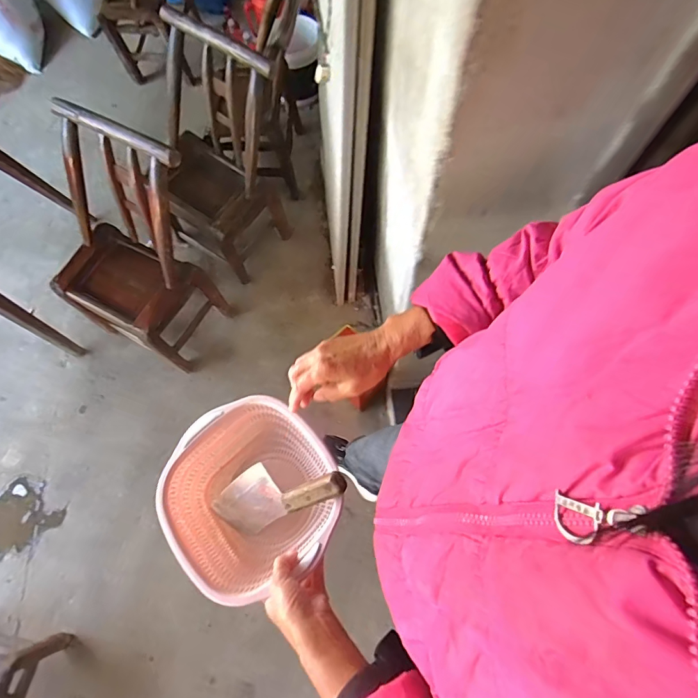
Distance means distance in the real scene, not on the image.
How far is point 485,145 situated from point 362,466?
0.653 meters

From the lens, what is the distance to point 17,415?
1.665m

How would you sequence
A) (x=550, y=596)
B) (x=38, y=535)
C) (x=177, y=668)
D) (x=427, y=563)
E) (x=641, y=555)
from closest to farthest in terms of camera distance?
(x=641, y=555) < (x=550, y=596) < (x=427, y=563) < (x=177, y=668) < (x=38, y=535)

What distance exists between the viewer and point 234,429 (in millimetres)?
655

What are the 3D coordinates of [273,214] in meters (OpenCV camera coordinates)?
(-0.317, -0.561, 1.789)

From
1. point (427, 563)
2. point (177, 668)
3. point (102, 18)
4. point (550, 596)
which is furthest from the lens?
point (102, 18)

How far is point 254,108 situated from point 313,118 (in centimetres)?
105.5

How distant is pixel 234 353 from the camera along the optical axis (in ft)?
5.437

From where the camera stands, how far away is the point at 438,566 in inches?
11.21

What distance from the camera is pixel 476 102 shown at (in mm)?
454

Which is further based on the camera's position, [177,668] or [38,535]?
[38,535]

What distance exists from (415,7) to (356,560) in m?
1.415

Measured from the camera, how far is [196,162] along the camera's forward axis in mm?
1581

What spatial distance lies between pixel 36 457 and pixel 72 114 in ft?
3.955

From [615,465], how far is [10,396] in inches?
82.96

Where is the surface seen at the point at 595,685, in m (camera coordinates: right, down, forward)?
(0.094, 0.128, 0.163)

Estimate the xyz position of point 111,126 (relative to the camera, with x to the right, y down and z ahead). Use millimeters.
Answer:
(-644, -602, 1159)

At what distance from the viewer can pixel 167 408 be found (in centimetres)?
163.3

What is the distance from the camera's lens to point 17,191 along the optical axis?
2.205 meters

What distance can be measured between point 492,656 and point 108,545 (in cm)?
161.8

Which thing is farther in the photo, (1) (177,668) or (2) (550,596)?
(1) (177,668)

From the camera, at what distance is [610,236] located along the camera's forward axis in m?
0.228

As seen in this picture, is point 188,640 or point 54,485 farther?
point 54,485
